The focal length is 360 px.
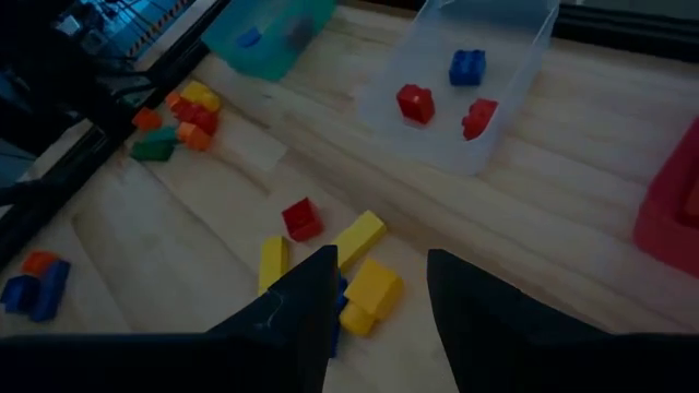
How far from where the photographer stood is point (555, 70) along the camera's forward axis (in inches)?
13.95

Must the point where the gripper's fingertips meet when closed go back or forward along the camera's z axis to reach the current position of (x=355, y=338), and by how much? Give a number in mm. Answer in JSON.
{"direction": "forward", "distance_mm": 195}

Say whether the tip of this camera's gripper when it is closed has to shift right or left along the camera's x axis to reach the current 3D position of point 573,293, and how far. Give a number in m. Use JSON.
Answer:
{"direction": "right", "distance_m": 0.154}

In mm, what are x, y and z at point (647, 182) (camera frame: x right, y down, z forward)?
(234, -12, 280)

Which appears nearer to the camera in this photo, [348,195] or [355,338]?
[355,338]

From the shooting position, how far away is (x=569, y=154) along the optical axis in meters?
0.31

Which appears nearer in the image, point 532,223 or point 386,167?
point 532,223

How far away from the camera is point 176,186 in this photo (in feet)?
1.57

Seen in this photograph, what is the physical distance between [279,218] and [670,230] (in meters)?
0.33

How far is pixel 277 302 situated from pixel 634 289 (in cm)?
28.5

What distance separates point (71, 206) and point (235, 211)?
0.32 m

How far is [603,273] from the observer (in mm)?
262

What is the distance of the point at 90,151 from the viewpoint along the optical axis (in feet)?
1.84

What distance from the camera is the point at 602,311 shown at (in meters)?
0.25

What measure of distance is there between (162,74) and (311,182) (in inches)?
15.53

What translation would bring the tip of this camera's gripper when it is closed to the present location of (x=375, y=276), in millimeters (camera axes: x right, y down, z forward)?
(7, 46, 181)

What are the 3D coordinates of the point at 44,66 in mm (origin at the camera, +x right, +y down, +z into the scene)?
(-401, -171, 457)

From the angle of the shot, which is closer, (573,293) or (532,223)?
(573,293)

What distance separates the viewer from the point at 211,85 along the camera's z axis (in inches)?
22.22

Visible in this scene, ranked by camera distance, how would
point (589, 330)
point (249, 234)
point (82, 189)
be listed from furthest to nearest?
point (82, 189) → point (249, 234) → point (589, 330)

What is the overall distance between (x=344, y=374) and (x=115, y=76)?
60.1 cm

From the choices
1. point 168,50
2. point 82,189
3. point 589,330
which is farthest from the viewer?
point 168,50

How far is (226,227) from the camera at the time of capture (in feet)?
1.36

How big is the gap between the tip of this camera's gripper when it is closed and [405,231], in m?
0.23

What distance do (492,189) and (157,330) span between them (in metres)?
0.37

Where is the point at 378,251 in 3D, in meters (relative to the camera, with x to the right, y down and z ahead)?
(0.024, 0.050, 0.333)

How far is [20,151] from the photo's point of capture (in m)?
0.77
